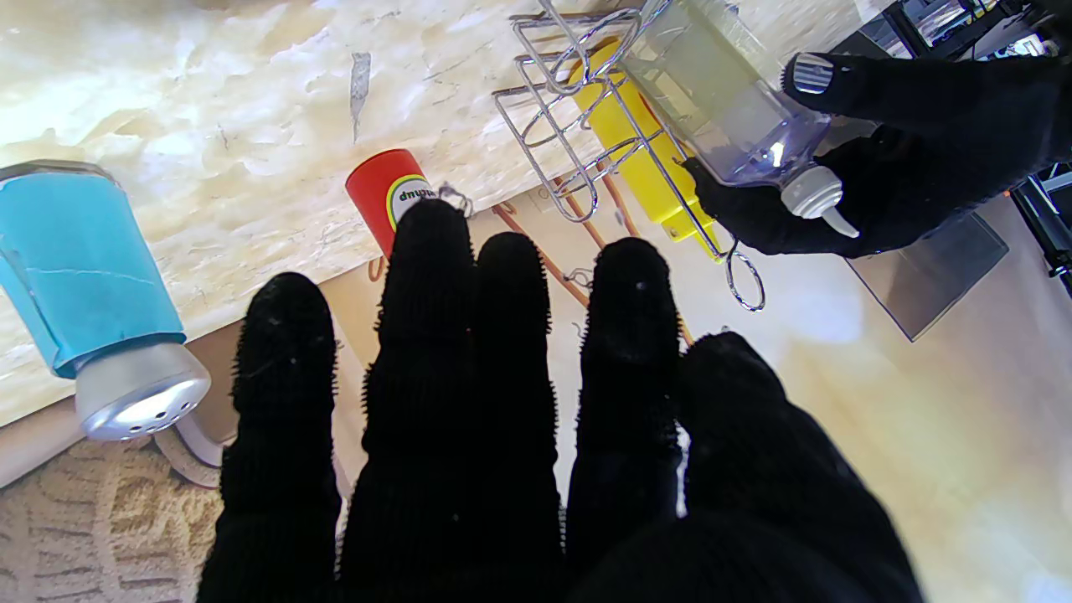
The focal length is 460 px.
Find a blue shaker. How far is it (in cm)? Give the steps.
Pixel: (93, 284)
Edges: (28, 162), (152, 435)
Size in the image = √((152 - 28)² + (435 - 162)²) = 300 px
Actual size ≈ 9.9 cm
Distance = focal length · actual size / size in the image = 460 · 9.9 / 300 = 15.2 cm
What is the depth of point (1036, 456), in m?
0.64
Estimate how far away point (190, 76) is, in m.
0.15
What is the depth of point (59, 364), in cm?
14.1
